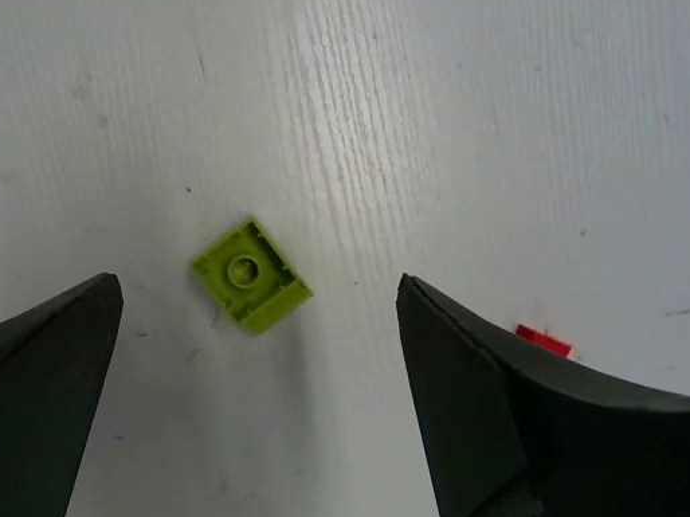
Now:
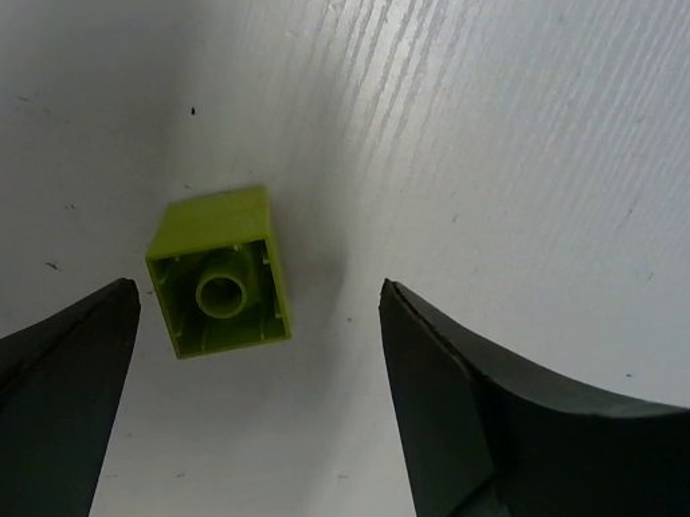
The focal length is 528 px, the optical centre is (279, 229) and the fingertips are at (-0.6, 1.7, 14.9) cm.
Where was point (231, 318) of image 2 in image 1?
[260, 288]
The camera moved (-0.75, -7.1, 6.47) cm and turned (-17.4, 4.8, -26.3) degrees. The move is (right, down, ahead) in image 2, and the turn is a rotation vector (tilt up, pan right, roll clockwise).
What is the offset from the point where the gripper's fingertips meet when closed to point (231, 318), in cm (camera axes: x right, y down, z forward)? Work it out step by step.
Same point in image 1: (260, 288)
Lens distortion: small
Corrected for the turn = (260, 288) rotated by (17.4, -4.8, 26.3) degrees = (228, 106)
Disparity in y = 106 - 318 = -212 px
Pixels from centre = 106 - 229 = -123 px
Depth = (focal length * move down - pixels from centre * move ahead) / disparity = (528 * (-7.1) - (-123) * 6.47) / (-212) = (-3748.8 - (-795.81)) / (-212) = -2952.99 / (-212) = 13.9 cm
Right of the camera = (x - centre x) * depth / focal length = (231 - 279) * 13.9 / 528 = -1.3 cm
Down from the camera = (y - centre y) * depth / focal length = (318 - 229) * 13.9 / 528 = 2.3 cm
Offset = (right, down, depth) - fingertips = (-1.3, 2.3, 13.9) - (-0.6, 1.7, 14.9) = (-0.7, 0.6, -1.0) cm
Between the fingers? yes
